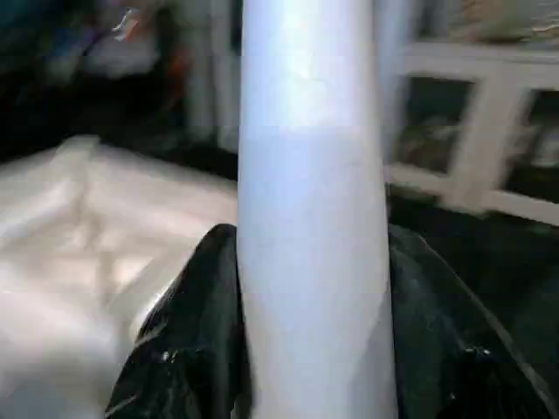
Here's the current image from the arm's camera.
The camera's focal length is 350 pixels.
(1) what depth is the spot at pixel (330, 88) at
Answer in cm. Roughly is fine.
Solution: 9 centimetres
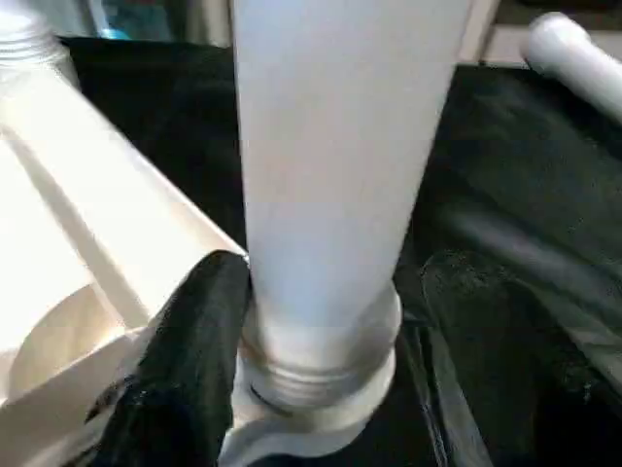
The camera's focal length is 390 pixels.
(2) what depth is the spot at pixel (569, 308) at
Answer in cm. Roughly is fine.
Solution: 21 centimetres
